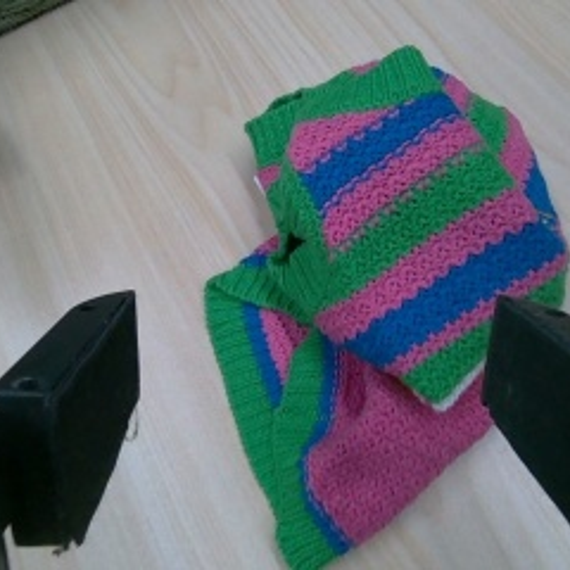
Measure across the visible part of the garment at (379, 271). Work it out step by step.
Actual span ~ 14.7 cm
Opposite edges: (313, 88), (448, 463)
Apparent span = sqrt((448 - 313)**2 + (463 - 88)**2) = 399 px
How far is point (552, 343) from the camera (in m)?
0.077
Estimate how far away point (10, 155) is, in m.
0.285
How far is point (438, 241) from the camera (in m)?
0.172
